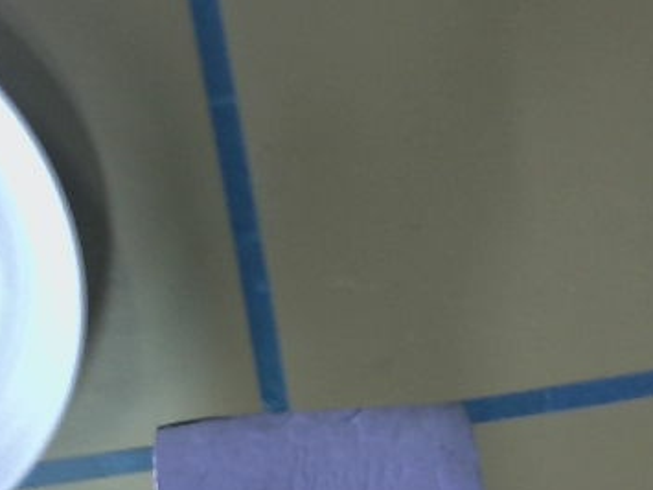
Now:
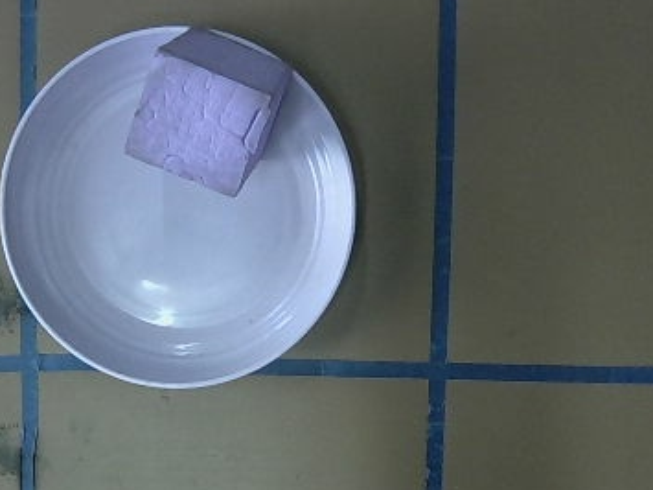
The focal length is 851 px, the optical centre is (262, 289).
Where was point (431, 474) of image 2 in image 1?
out of view
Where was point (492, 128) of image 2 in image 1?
[293, 37]
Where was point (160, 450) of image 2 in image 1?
out of view
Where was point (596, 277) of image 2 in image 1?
[505, 253]
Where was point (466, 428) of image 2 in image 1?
out of view
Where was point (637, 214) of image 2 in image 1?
[558, 141]
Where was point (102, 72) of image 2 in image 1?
out of view
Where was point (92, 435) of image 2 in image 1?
out of view
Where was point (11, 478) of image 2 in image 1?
out of view
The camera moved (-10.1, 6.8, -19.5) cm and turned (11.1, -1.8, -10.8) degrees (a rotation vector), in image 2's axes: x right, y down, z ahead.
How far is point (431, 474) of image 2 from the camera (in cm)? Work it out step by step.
In image 1: out of view, so can't triangulate
Depth: about 49.6 cm
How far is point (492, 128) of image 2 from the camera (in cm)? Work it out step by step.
In image 1: (293, 37)
Lens distortion: small
Without the rotation = (293, 37) rotated by (-11.1, 1.8, 10.8) degrees = (348, 220)
Disparity in x = 348 - 492 = -144 px
Pixels from centre = 348 - 262 = 86 px
Depth = (focal length * move right - pixels from centre * move ahead) / disparity = (851 * (-10.1) - 86 * (-19.5)) / (-144) = (-8595.1 - (-1677)) / (-144) = -6918.1 / (-144) = 48.0 cm
